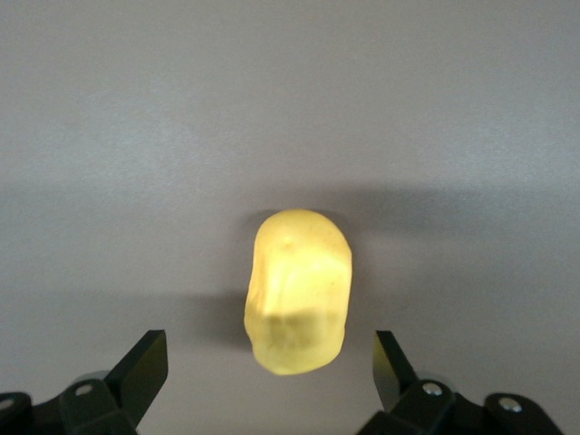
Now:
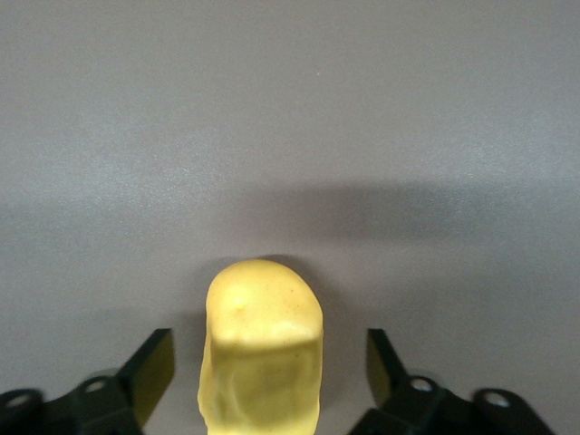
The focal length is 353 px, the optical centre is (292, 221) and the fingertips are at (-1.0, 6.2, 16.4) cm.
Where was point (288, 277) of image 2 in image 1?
[327, 223]
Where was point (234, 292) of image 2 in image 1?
[283, 231]
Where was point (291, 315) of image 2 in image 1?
[329, 251]
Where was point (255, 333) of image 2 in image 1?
[300, 262]
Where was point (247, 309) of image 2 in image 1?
[294, 245]
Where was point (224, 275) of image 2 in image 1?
[273, 219]
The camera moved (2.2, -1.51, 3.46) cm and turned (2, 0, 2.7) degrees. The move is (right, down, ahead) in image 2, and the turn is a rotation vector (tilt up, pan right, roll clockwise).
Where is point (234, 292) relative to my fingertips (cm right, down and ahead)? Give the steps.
In image 1: (283, 231)
Lens distortion: small
Without the rotation = (283, 231) rotated by (-2, 0, -2.7) degrees = (284, 244)
Parallax in x = 284 − 234 = 50 px
Pixels from centre = 284 − 292 = -8 px
Depth = (focal length × move right − pixels from centre × move ahead) ÷ parallax = (353 × 2.2 − (-8) × 3.46) ÷ 50 = (776.6 − (-27.68)) ÷ 50 = 804.28 ÷ 50 = 16.1 cm
Right of the camera = (x − centre x) × depth ÷ focal length = (234 − 292) × 16.1 ÷ 353 = -2.6 cm
Down from the camera = (y − centre y) × depth ÷ focal length = (292 − 221) × 16.1 ÷ 353 = 3.2 cm
From the fingertips = (right, down, depth) − fingertips = (-2.6, 3.2, 16.1) − (-1.0, 6.2, 16.4) = (-1.6, -3.0, -0.3) cm
Between the fingers? no
